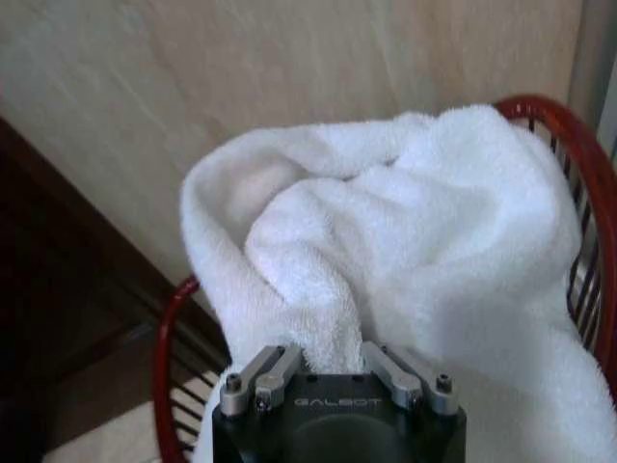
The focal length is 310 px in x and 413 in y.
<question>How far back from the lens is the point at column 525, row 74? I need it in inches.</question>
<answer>12.3</answer>
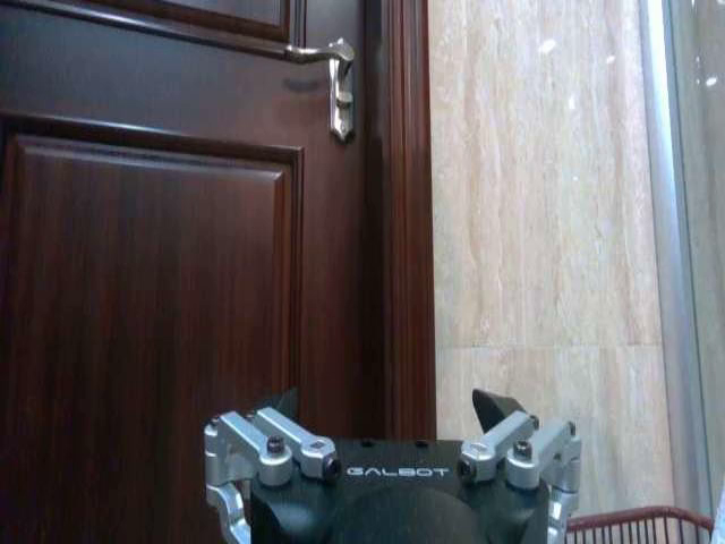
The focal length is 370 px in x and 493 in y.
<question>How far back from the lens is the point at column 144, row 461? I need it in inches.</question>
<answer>21.1</answer>
